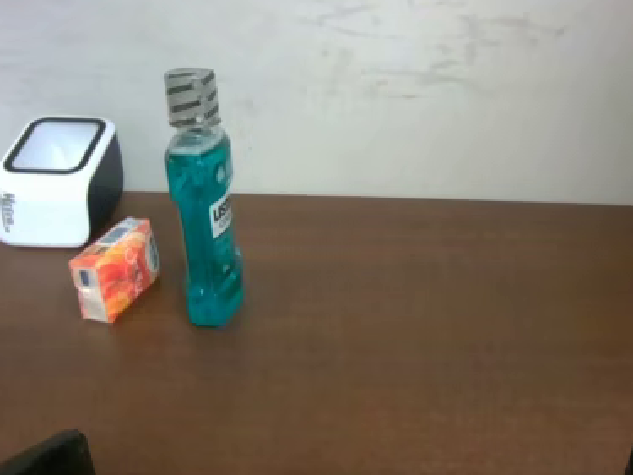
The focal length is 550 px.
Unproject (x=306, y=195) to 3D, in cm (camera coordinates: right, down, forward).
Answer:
(-1.0, -4.8, 63.4)

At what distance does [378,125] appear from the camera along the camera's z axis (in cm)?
59.4

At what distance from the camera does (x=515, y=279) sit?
0.471 metres

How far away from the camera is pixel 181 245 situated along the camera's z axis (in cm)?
52.6

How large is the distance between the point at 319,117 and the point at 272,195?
0.104 meters

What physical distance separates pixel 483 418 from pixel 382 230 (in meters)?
0.260

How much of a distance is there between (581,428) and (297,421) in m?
0.172

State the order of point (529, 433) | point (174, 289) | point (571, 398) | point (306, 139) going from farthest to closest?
point (306, 139), point (174, 289), point (571, 398), point (529, 433)

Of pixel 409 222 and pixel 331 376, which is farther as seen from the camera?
pixel 409 222

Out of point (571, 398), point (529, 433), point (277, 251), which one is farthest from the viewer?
point (277, 251)

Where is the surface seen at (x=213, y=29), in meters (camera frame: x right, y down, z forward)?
(-0.100, -0.205, 0.558)

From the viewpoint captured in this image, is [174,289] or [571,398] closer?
[571,398]

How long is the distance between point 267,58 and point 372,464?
16.39 inches

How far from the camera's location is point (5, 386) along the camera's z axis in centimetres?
35.6

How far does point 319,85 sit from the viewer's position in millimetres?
577

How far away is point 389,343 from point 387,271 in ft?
0.343

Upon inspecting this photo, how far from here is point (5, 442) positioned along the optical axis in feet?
1.033

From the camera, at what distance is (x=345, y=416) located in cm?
32.9

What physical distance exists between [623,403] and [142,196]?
512 mm

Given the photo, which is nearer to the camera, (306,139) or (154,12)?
(154,12)

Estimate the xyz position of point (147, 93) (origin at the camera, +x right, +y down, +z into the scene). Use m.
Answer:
(-0.175, -0.149, 0.591)

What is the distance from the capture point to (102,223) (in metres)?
0.542

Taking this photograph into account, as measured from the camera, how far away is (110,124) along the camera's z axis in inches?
22.20
